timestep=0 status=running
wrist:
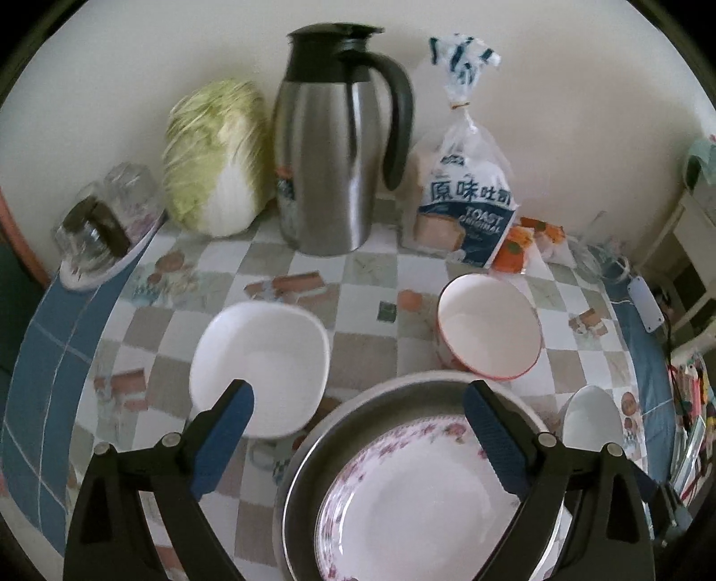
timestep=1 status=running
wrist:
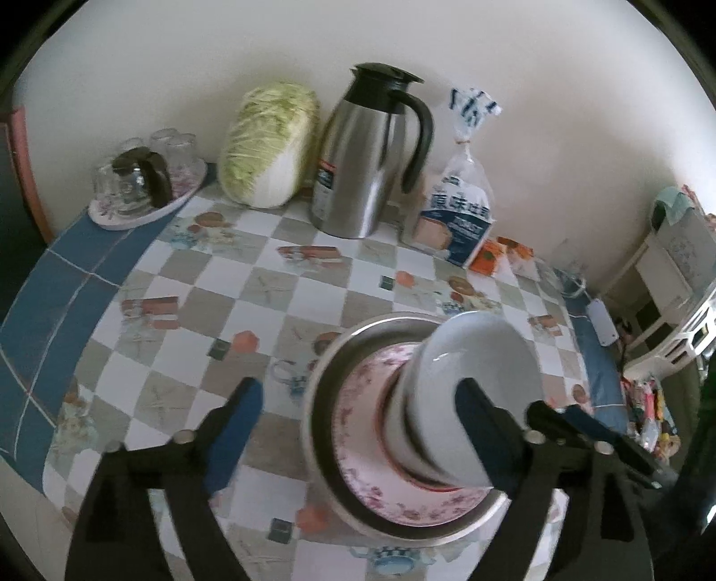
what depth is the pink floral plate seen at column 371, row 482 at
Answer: 20.3 centimetres
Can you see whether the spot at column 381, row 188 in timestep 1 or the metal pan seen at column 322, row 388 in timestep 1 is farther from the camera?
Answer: the spot at column 381, row 188 in timestep 1
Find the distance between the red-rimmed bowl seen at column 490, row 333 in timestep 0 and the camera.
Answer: 27.6 centimetres
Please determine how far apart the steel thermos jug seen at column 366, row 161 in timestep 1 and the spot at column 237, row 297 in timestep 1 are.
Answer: 25.4 centimetres
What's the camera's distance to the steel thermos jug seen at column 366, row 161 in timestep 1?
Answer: 34.5 centimetres
